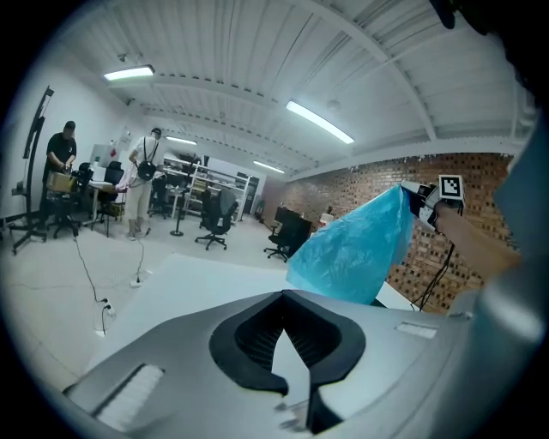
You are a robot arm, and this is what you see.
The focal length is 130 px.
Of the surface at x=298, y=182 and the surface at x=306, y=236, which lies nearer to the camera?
the surface at x=306, y=236
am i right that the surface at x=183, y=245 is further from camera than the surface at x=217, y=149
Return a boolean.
false
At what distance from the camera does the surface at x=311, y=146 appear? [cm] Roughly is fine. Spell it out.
two hundred eighty-eight centimetres
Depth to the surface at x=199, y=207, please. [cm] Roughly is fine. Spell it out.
four hundred forty centimetres
